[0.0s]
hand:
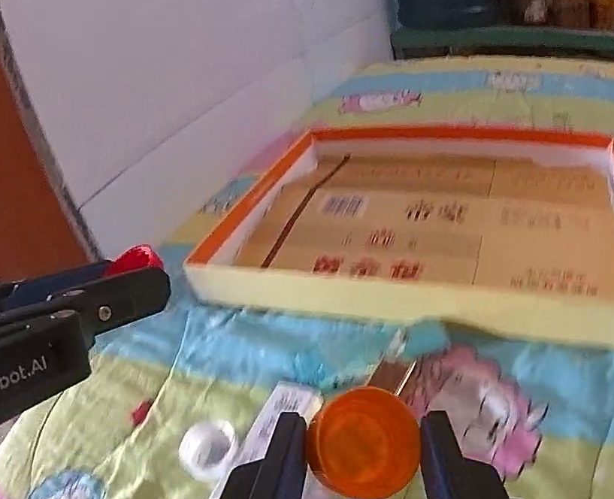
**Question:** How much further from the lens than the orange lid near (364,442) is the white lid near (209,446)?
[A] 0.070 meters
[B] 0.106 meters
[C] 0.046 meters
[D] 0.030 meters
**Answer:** B

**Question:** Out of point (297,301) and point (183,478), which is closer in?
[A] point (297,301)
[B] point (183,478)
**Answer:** B

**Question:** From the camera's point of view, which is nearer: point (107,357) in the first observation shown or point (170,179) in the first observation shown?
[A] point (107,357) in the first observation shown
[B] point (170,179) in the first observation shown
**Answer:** A

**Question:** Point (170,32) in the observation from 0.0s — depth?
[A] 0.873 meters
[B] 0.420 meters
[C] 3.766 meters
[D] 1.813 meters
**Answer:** B

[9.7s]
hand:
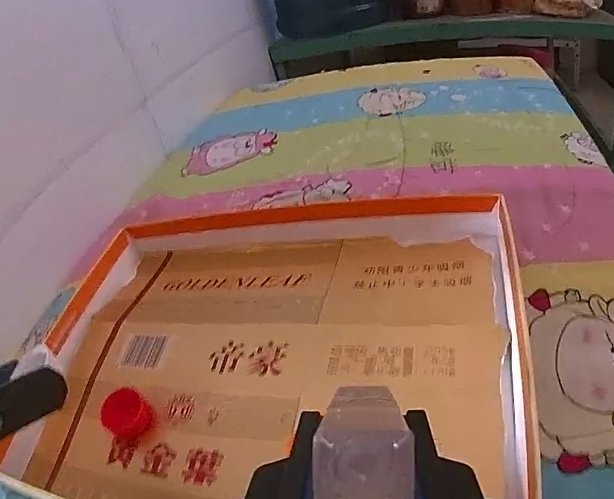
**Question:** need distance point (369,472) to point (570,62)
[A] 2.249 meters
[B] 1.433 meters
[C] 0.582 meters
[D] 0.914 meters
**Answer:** A

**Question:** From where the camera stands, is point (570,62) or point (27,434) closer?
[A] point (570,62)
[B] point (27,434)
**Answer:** B

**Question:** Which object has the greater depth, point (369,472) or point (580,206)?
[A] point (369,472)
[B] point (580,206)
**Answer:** B

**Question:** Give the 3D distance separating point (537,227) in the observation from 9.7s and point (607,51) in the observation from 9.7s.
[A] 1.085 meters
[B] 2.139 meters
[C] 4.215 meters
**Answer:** B

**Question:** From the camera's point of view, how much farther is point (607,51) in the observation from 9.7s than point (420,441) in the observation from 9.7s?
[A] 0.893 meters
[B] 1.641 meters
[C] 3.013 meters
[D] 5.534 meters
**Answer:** B

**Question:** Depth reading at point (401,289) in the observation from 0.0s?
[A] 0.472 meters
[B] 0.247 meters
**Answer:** B

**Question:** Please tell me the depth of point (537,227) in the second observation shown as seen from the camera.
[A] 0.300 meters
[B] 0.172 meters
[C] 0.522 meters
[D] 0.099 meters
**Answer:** A

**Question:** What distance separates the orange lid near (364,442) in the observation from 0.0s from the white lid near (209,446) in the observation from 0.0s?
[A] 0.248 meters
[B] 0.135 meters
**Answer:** B

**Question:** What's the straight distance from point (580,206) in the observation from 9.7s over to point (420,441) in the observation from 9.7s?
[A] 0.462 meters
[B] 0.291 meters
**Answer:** B

